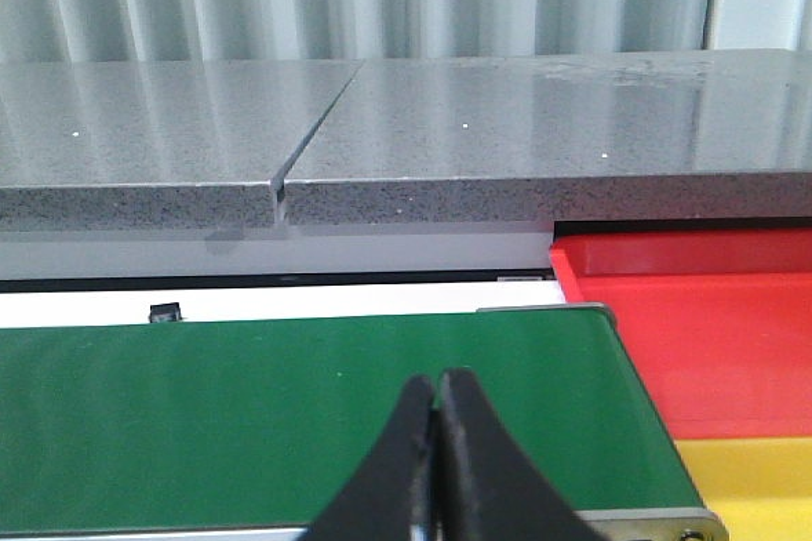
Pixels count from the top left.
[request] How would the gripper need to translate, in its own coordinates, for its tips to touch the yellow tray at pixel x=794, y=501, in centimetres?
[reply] Right: 17.4 centimeters, down: 16.9 centimeters, forward: 17.6 centimeters.
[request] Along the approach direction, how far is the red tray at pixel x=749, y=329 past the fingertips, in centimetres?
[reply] ~34.0 centimeters.
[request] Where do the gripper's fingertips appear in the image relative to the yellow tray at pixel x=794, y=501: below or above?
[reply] Above.
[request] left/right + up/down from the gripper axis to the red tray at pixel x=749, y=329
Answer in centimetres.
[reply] Right: 22.0 centimeters, down: 16.0 centimeters.
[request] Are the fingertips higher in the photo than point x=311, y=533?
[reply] Yes.
